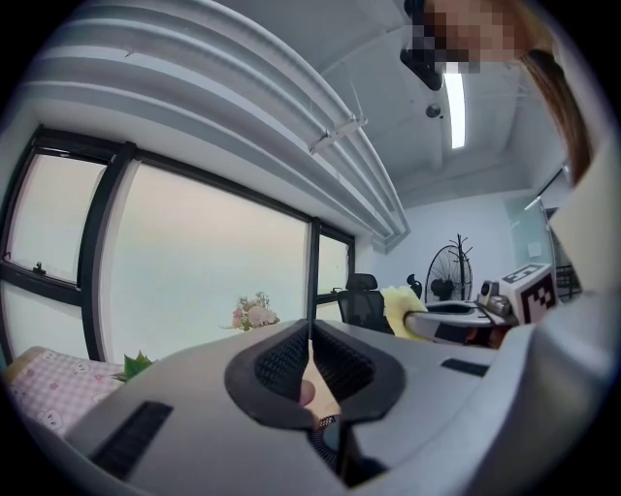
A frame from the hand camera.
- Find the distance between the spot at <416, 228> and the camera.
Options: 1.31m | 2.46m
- 2.46m
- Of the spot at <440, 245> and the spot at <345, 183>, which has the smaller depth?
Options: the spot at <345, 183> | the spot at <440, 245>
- the spot at <345, 183>
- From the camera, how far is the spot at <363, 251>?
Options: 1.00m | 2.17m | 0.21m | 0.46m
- 2.17m
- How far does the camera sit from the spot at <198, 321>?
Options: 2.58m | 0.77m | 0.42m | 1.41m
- 0.77m
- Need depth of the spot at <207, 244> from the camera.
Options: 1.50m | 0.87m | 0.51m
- 0.87m
